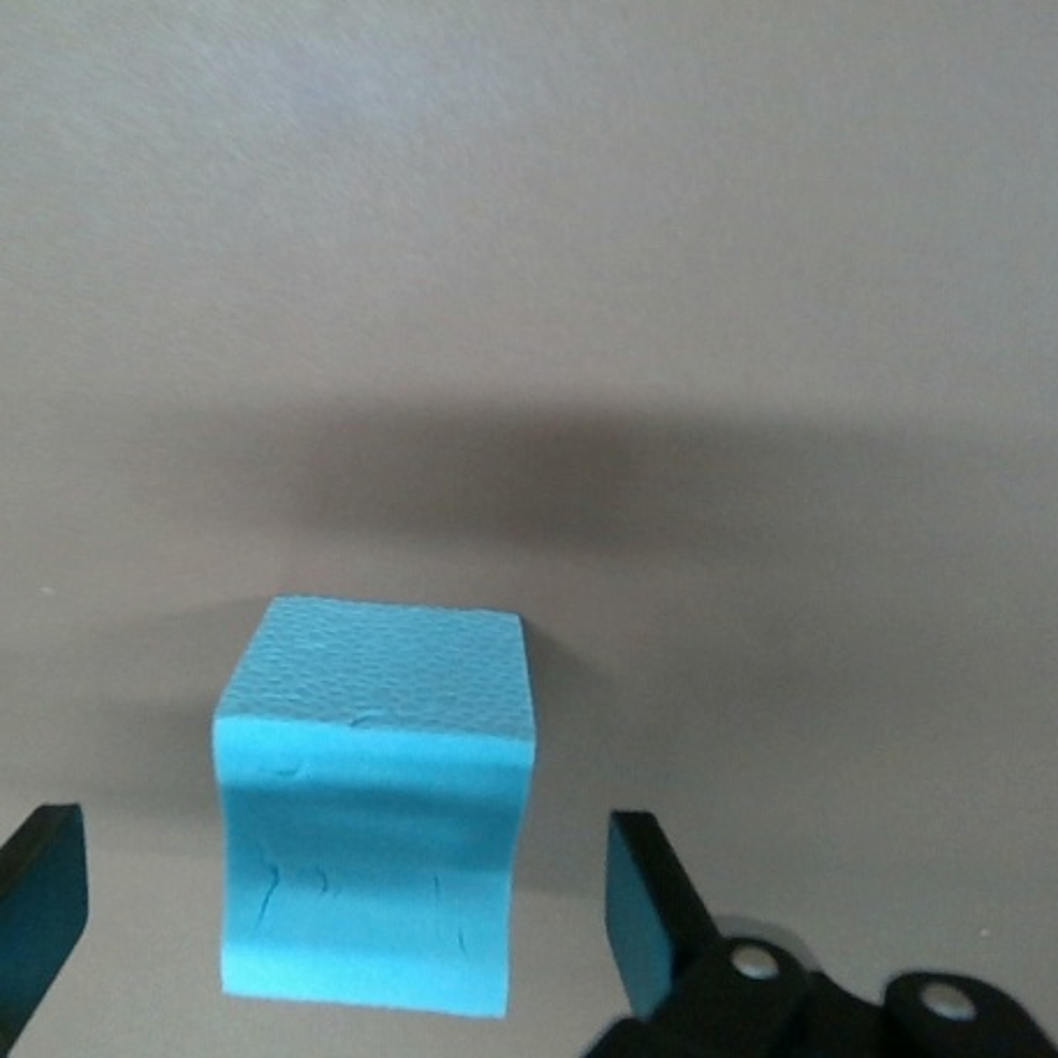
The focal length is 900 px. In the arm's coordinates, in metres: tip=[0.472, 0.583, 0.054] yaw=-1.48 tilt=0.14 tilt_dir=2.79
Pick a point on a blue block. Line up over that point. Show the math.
Blue block: pixel (373, 723)
Going straight down, the gripper lands at: (359, 804)
Offset right in the image ≈ 0.003 m
Offset up in the image ≈ 0.016 m
Image right, in the arm's axes = (cos(yaw), sin(yaw)) = (cos(-1.48), sin(-1.48)) = (0.091, -0.996)
Image up, in the arm's axes = (-sin(yaw), cos(yaw)) = (0.996, 0.091)
Move = offset right * image right + offset up * image up = 0.003 * (0.091, -0.996) + 0.016 * (0.996, 0.091) = (0.016, -0.002) m
New position = tip + move = (0.472, 0.583) + (0.016, -0.002) = (0.488, 0.581) m
Distance to move = sqrt(0.016^2 + (-0.002)^2) = 0.016 m
Lined up before the move (within 0.02 m)? 0.016 < 0.02, so yes
